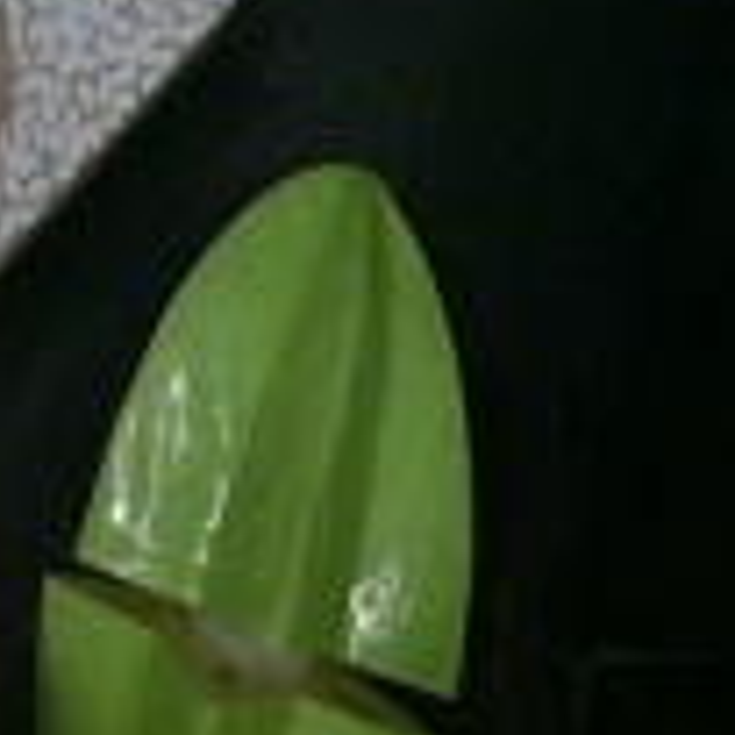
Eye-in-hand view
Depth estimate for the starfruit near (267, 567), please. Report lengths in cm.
14.0

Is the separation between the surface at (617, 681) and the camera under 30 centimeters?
yes

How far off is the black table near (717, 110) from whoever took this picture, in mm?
187

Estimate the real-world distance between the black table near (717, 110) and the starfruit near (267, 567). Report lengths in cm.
9.4

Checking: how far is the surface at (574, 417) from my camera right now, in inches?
7.3

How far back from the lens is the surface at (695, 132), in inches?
7.3

